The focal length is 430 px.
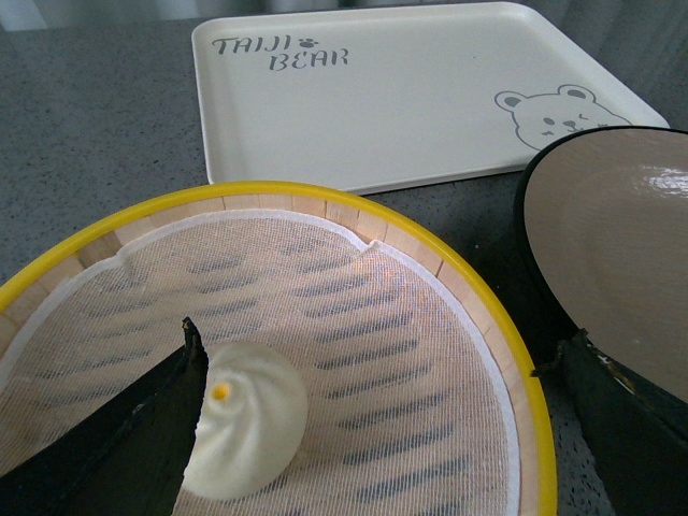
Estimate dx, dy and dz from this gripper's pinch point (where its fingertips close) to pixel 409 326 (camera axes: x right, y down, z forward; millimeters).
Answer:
(22, 8, 105)

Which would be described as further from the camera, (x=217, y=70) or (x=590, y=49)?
(x=590, y=49)

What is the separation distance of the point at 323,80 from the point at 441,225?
20.4cm

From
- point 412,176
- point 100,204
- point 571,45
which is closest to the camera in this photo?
point 100,204

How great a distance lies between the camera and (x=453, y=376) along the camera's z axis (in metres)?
0.191

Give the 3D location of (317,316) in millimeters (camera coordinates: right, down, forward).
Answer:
(-13, 25, 208)

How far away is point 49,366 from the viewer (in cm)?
17.7

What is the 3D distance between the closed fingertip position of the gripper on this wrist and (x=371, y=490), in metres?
0.090

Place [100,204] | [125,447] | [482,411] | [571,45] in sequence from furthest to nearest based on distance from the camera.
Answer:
[571,45] > [100,204] > [482,411] > [125,447]

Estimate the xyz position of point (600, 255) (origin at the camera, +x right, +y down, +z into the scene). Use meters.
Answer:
(0.154, -0.006, 0.256)

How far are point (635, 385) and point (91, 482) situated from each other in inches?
3.68

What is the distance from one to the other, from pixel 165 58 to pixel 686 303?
0.465 metres

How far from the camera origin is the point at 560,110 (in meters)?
0.392

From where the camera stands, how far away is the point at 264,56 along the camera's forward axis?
0.426m

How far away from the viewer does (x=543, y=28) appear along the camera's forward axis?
0.492 metres

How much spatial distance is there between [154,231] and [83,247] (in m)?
0.031

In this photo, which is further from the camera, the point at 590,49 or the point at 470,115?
the point at 590,49

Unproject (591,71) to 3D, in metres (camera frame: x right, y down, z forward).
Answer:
(0.253, -0.197, 0.433)

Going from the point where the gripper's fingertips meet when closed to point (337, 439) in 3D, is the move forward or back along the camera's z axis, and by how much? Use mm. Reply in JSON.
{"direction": "forward", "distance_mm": 73}

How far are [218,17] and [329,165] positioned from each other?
27.5 centimetres

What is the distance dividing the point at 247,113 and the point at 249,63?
0.293 feet

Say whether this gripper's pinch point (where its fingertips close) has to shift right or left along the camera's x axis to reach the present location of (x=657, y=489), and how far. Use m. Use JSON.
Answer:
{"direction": "right", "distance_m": 0.046}

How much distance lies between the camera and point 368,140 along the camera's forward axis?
1.121 ft

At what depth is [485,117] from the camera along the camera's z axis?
377 mm

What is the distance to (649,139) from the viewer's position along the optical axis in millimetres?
290

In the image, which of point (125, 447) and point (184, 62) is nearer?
point (125, 447)

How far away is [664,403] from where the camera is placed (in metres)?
0.076
